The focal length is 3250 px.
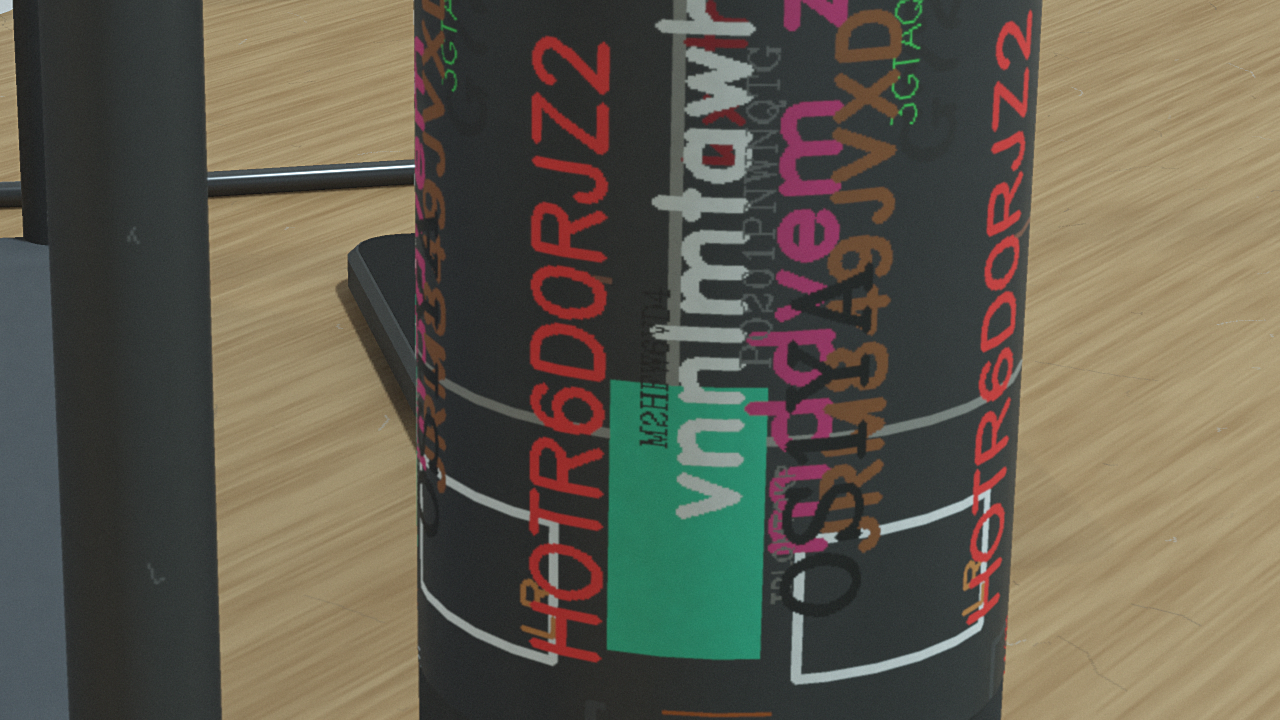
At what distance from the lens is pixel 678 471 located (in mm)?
296

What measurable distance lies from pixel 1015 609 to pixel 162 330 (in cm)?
20.9

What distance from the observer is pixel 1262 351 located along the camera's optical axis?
0.557 meters

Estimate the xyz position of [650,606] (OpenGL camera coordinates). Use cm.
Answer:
(0.1, -2.3, -30.1)

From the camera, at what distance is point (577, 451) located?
0.299 meters

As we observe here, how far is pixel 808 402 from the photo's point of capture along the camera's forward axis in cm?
29.5

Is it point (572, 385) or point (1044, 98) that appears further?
point (1044, 98)

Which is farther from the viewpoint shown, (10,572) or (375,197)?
(375,197)

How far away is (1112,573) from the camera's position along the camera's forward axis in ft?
1.511

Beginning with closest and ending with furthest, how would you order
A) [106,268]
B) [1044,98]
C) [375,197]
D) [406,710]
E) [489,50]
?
1. [106,268]
2. [489,50]
3. [406,710]
4. [375,197]
5. [1044,98]

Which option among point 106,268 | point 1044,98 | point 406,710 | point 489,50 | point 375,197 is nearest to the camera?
point 106,268

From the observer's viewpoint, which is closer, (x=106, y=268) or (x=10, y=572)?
(x=106, y=268)

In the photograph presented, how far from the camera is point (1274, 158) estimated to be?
68.0 cm

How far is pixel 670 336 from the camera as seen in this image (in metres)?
0.292

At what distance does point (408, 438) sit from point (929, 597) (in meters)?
0.211

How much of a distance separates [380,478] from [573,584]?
0.192 m

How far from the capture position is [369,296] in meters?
0.556

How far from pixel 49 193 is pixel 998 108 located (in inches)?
3.49

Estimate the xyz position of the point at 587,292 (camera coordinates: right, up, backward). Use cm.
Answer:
(-0.5, 0.6, -29.3)

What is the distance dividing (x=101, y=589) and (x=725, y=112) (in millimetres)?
68

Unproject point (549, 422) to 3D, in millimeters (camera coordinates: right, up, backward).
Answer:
(-8, -6, -299)

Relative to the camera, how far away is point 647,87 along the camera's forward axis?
28.5cm

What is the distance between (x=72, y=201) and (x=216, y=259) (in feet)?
1.118
